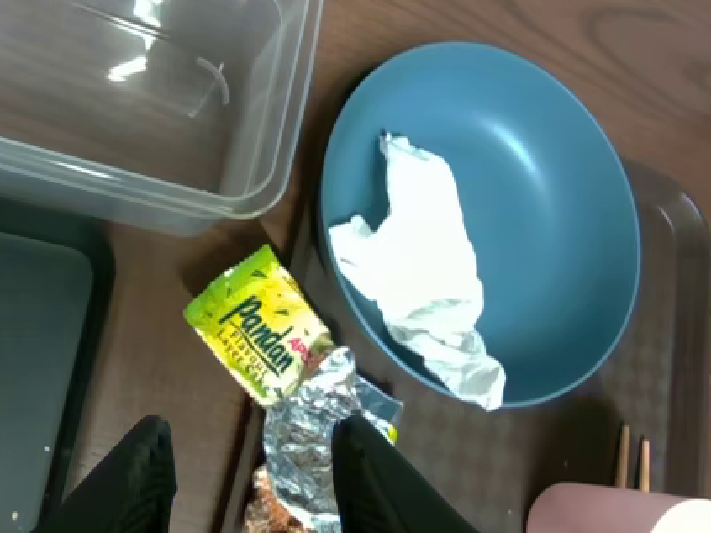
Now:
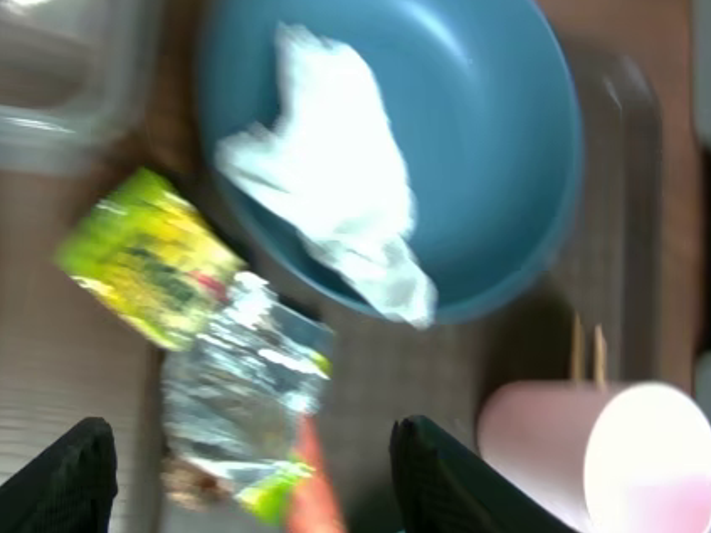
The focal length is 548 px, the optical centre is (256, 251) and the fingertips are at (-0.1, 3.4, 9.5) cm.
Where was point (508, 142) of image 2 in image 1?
[573, 254]
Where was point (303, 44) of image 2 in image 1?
[405, 154]
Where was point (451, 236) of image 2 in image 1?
[517, 331]
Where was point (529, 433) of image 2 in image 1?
out of view
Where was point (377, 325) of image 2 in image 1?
[439, 403]
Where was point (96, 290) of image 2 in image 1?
[213, 345]
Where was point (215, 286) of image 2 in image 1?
[311, 355]
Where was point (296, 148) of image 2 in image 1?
[386, 240]
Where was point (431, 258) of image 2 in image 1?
[498, 348]
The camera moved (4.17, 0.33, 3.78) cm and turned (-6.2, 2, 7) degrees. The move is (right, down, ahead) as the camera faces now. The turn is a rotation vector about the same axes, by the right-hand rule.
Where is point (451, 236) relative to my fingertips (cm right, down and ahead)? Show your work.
Same point in image 1: (517, 331)
Lens distortion: small
Without the rotation = (517, 331) rotated by (6.2, -2, -7) degrees = (496, 240)
Disparity in x = 496 - 451 = 45 px
Pixels from centre = 496 - 256 = 240 px
Depth = (focal length × move right - pixels from centre × move ahead) / disparity = (548 × 4.17 - 240 × 3.78) / 45 = (2285.16 - 907.2) / 45 = 1377.96 / 45 = 30.6 cm
Right of the camera = (x - centre x) × depth / focal length = (451 - 256) × 30.6 / 548 = 10.9 cm
Down from the camera = (y - centre y) × depth / focal length = (236 - 251) × 30.6 / 548 = -0.8 cm
Offset = (right, down, depth) - fingertips = (10.9, -0.8, 30.6) - (-0.1, 3.4, 9.5) = (11.0, -4.2, 21.1) cm
If I closed now, would that point be between the fingertips? no
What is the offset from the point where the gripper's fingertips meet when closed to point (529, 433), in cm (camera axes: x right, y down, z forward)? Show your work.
Same point in image 1: out of view, so can't triangulate
Depth by eye ≈ 26.5 cm
Right of the camera = (x - centre x) × depth / focal length = (529 - 256) × 26.5 / 548 = 13.2 cm
Down from the camera = (y - centre y) × depth / focal length = (433 - 251) × 26.5 / 548 = 8.8 cm
Offset = (right, down, depth) - fingertips = (13.2, 8.8, 26.5) - (-0.1, 3.4, 9.5) = (13.3, 5.4, 17.0) cm
If I closed now, would that point be between the fingertips? no
